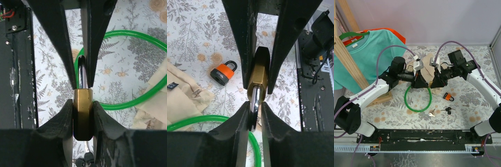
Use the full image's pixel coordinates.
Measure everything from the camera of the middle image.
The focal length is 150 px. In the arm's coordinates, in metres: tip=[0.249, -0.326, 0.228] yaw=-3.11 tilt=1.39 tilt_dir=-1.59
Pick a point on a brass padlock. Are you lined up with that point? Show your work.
Brass padlock: at (259, 71)
Spot straight below the gripper: (255, 103)
Error right in the picture: about -0.007 m, ignoring height (the point only appears right of the landing spot because of the viewpoint)
Error up in the picture: about 0.015 m
Picture right, in the arm's axes = (cos(yaw), sin(yaw)) = (cos(-3.11), sin(-3.11)) = (-1.000, -0.032)
Picture up, in the arm's axes = (-sin(yaw), cos(yaw)) = (0.032, -1.000)
Move = error right * picture right + error up * picture up = -0.007 * (-1.000, -0.032) + 0.015 * (0.032, -1.000) = (0.007, -0.015) m
Target = tip + move = (0.249, -0.326) + (0.007, -0.015) = (0.256, -0.341) m
Distance to move = sqrt(0.007^2 + (-0.015)^2) = 0.017 m
Lined up (within 0.02 m)? 0.017 < 0.02, so yes
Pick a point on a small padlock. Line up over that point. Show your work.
Small padlock: at (223, 74)
Spot straight below the gripper: (255, 103)
Error right in the picture: about -0.034 m
Error up in the picture: about 0.142 m
Picture right, in the arm's axes = (cos(yaw), sin(yaw)) = (cos(-3.11), sin(-3.11)) = (-1.000, -0.032)
Picture up, in the arm's axes = (-sin(yaw), cos(yaw)) = (0.032, -1.000)
Move = error right * picture right + error up * picture up = -0.034 * (-1.000, -0.032) + 0.142 * (0.032, -1.000) = (0.039, -0.141) m
Target = tip + move = (0.249, -0.326) + (0.039, -0.141) = (0.288, -0.467) m
Distance to move = sqrt(0.039^2 + (-0.141)^2) = 0.146 m
Lined up before moving (within 0.02 m)? 0.146 >= 0.02, so no
